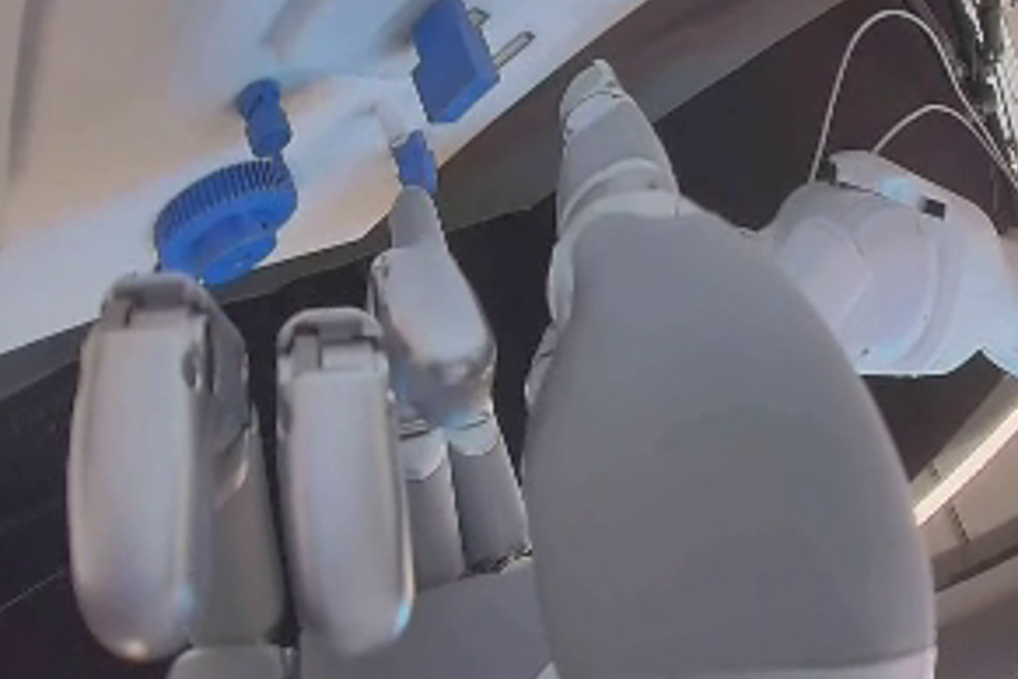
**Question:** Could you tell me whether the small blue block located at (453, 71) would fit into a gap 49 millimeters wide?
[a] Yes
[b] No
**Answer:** [a]

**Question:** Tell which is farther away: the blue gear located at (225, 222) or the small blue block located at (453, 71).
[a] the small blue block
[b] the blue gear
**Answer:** [b]

